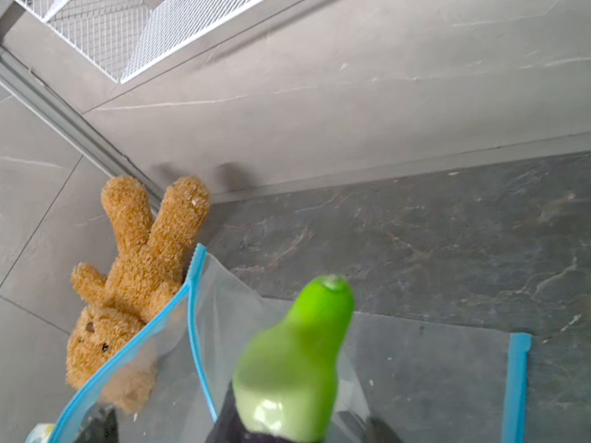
[request] Is it the point at (125, 126) or the point at (402, 323) that's closer to the camera?
[reply] point at (402, 323)
[request] How far into the scene is the point at (571, 198), counting from the camera? [centimetres] Digits only.
[reply] 40.4
[request] Tell me how far into the scene the point at (347, 196) sits, measured from the camera. [centimetres] Digits only.
[reply] 55.3
[request] Please report the distance between the lens and the point at (568, 230). [centimetres] Digits only.
[reply] 39.1
[request] Of the two, the point at (374, 401) and the point at (83, 218), which one is farther back?
[reply] point at (83, 218)
[request] how far is it the point at (374, 401) to the point at (83, 218)
[centimetres] Digits only.
[reply] 57.3
[request] how far away is the point at (571, 198) from the point at (402, 323)
[centimetres] Digits only.
[reply] 17.9
